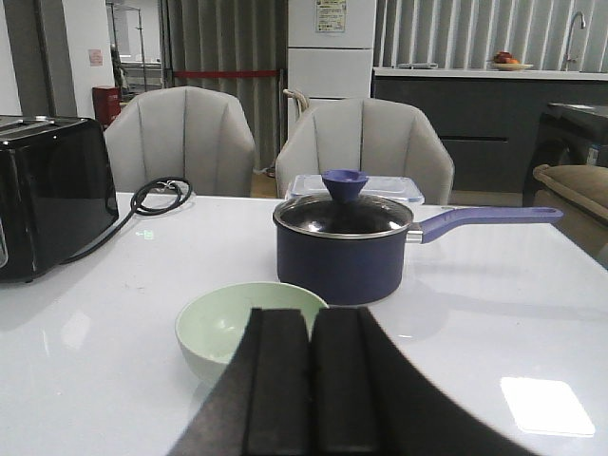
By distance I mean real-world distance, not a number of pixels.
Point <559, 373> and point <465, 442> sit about 17.4 inches from each other.
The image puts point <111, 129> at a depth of 59.2 inches.
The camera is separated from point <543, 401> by 15.9 inches.
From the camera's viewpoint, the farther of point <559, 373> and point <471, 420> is point <559, 373>.
